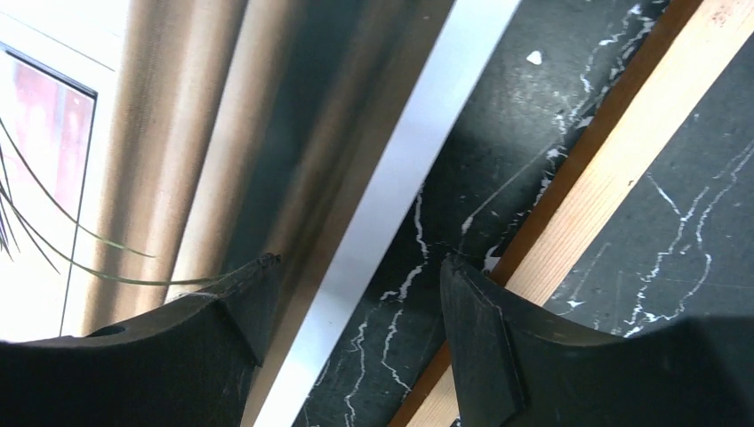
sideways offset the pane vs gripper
Left by 129 mm.
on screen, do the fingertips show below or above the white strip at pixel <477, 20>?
Below.
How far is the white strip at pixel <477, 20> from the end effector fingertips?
93 mm.
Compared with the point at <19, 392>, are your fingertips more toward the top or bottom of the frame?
Top.
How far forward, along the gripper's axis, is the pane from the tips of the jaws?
56 mm.
